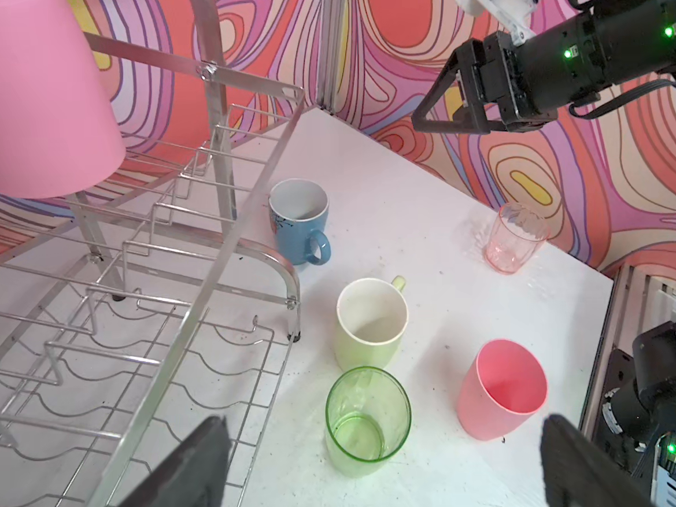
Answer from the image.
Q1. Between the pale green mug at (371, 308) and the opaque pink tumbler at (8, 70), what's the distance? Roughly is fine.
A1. around 0.38 meters

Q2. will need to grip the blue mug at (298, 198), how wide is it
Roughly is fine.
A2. around 0.07 meters

